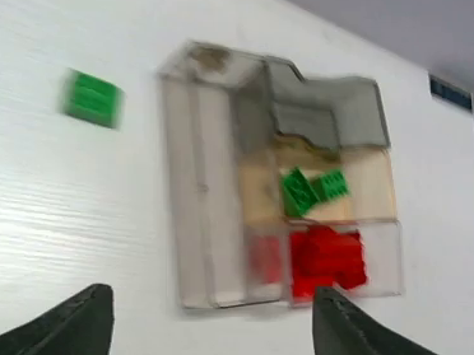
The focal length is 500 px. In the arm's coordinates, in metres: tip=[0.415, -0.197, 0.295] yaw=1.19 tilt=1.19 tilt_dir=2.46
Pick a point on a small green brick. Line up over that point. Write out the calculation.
Small green brick: pixel (92, 98)
Going straight down, the gripper lands at: (7, 325)
Offset right in the image ≈ 0.044 m
Offset up in the image ≈ 0.184 m
Image right, in the arm's axes = (cos(yaw), sin(yaw)) = (cos(1.19), sin(1.19)) = (0.372, 0.928)
Image up, in the arm's axes = (-sin(yaw), cos(yaw)) = (-0.928, 0.372)
Move = offset right × image right + offset up × image up = 0.044 × (0.372, 0.928) + 0.184 × (-0.928, 0.372) = (-0.154, 0.109) m
Target = tip + move = (0.415, -0.197) + (-0.154, 0.109) = (0.261, -0.088) m
Distance to move = √((-0.154)² + 0.109²) = 0.189 m
Lined up before the move (within 0.02 m)? 0.189 ≥ 0.02, so no
